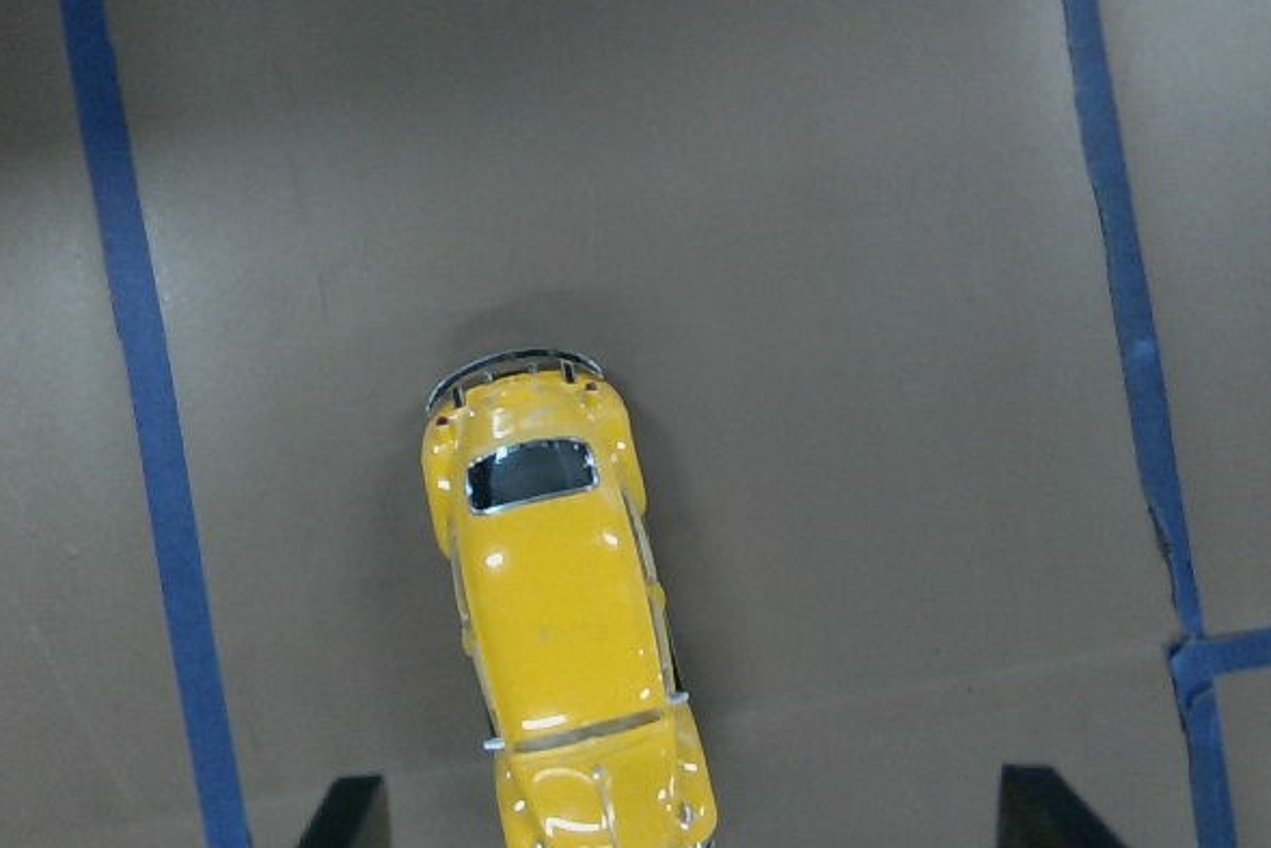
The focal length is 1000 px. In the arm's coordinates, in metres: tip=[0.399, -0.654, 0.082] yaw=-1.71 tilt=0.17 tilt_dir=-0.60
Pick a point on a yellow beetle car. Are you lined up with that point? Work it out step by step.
Yellow beetle car: at (529, 458)
Spot straight below the gripper: (652, 722)
Error right in the image ≈ -0.024 m
Error up in the image ≈ 0.055 m
Image right, in the arm's axes = (cos(yaw), sin(yaw)) = (cos(-1.71), sin(-1.71)) = (-0.139, -0.990)
Image up, in the arm's axes = (-sin(yaw), cos(yaw)) = (0.990, -0.139)
Move = error right × image right + error up × image up = -0.024 × (-0.139, -0.990) + 0.055 × (0.990, -0.139) = (0.058, 0.016) m
Target = tip + move = (0.399, -0.654) + (0.058, 0.016) = (0.457, -0.638) m
Length of the move = √(0.058² + 0.016²) = 0.060 m
Lined up (within 0.02 m)? 0.060 ≥ 0.02, so no
